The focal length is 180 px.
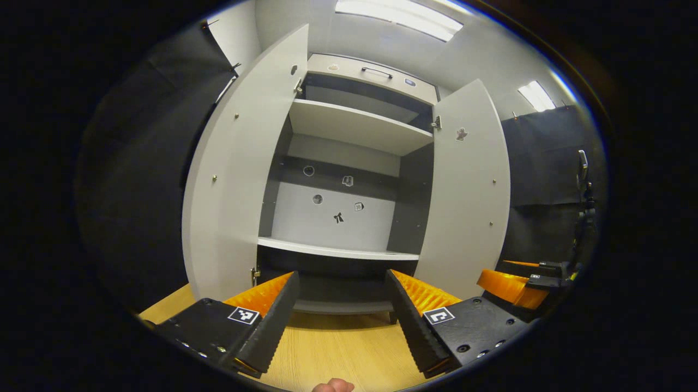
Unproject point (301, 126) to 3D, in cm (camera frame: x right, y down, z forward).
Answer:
(-15.4, -27.4, 51.8)

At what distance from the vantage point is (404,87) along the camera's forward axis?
0.432 m

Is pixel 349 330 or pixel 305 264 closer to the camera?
pixel 349 330

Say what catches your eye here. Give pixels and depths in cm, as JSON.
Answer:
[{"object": "grey shoe cabinet", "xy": [349, 125], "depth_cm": 48.1}]

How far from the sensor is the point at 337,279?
1.986ft

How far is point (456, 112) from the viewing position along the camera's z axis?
0.348 m

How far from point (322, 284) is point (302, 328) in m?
0.204

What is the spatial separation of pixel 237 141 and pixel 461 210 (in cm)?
44.1

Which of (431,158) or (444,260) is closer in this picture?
(444,260)

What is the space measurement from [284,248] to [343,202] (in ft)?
1.110

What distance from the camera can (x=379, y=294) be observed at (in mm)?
537

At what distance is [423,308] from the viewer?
3.04 inches

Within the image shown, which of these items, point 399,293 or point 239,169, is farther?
point 239,169

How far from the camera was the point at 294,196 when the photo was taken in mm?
622

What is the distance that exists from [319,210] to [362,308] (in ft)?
1.379

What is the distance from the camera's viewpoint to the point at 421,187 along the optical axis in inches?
20.22

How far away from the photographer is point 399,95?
1.479 ft

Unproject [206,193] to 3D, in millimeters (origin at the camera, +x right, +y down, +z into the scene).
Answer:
(-153, -7, 143)
